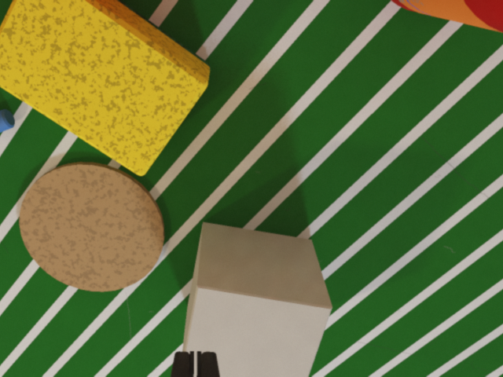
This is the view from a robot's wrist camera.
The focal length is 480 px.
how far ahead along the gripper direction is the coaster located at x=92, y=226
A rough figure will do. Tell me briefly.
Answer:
About 15 centimeters.
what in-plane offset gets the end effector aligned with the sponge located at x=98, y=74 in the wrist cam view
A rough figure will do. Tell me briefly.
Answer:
4 centimeters left and 6 centimeters up, roughly.
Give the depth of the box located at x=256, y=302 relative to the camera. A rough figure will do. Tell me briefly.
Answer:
22 centimeters.
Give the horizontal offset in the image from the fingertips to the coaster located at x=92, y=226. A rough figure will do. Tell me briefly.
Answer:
Roughly 6 centimeters left for the coaster located at x=92, y=226.
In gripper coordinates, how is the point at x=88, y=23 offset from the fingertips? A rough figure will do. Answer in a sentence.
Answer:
Travel 4 centimeters left, 8 centimeters up and 11 centimeters forward.
